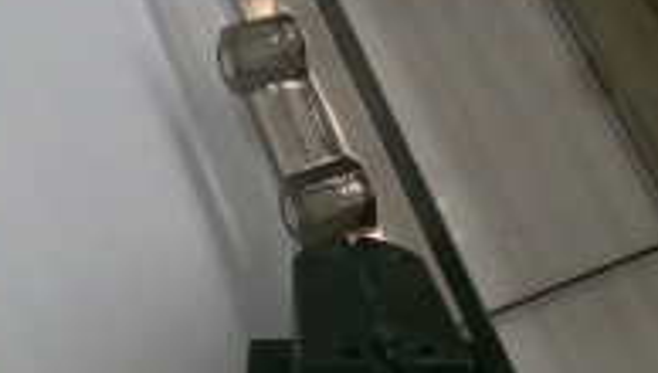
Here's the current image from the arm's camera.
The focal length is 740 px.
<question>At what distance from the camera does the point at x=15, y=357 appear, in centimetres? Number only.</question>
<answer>9.6</answer>
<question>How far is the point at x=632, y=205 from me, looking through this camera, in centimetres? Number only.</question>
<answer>14.2</answer>
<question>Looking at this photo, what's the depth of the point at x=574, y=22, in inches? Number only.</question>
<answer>6.2</answer>
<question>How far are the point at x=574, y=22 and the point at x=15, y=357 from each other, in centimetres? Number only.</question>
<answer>12.4</answer>
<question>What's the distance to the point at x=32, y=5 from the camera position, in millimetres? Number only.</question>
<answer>119</answer>
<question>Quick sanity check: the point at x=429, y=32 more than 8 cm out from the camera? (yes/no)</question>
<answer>Yes</answer>
